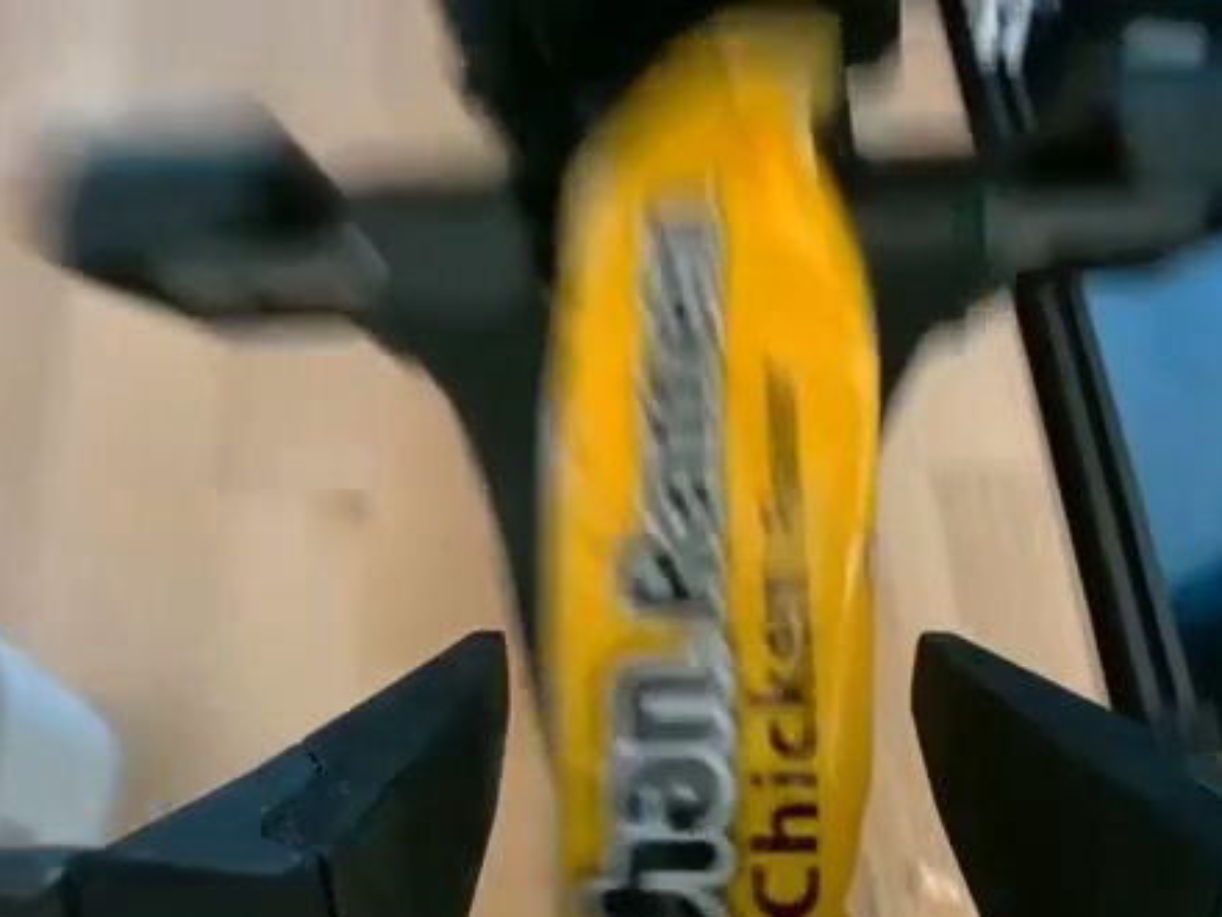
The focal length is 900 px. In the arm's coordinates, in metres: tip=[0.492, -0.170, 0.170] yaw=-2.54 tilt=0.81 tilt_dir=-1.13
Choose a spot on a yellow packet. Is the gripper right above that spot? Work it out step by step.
Yellow packet: at (701, 115)
Going straight down, the gripper lands at: (570, 824)
Error right in the image ~ -0.008 m (as if seen from straight overhead; perspective puts the point's pixel right of the landing spot)
Error up in the image ~ 0.048 m
Image right, in the arm's axes = (cos(yaw), sin(yaw)) = (cos(-2.54), sin(-2.54)) = (-0.824, -0.566)
Image up, in the arm's axes = (-sin(yaw), cos(yaw)) = (0.566, -0.824)
Move = error right * image right + error up * image up = -0.008 * (-0.824, -0.566) + 0.048 * (0.566, -0.824) = (0.034, -0.035) m
Goal = tip + move = (0.492, -0.170) + (0.034, -0.035) = (0.526, -0.205) m
Length of the move = sqrt(0.034**2 + (-0.035)**2) = 0.049 m
Lined up (within 0.02 m)? 0.049 >= 0.02, so no
